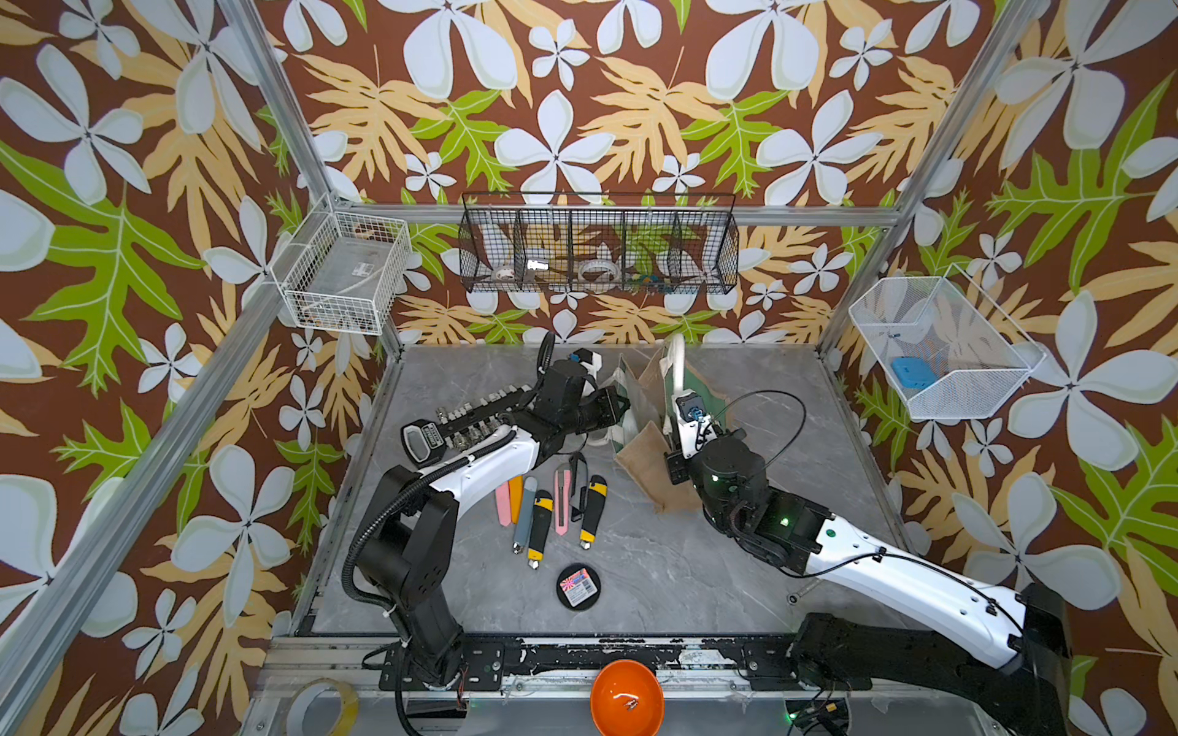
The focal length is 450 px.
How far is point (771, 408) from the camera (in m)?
1.10
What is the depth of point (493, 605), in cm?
82.2
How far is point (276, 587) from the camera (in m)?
0.79
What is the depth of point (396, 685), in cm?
67.9
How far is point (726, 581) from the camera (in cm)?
84.9
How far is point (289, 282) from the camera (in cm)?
77.0
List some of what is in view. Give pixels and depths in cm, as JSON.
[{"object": "small black yellow utility knife", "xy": [597, 488], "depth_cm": 94.7}, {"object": "round black tin", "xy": [578, 587], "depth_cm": 82.1}, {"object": "slim pink utility knife", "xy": [561, 477], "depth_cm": 96.6}]
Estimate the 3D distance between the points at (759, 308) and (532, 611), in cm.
89.6
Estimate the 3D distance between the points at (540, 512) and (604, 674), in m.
0.32
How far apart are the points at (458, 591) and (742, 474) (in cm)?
59.6
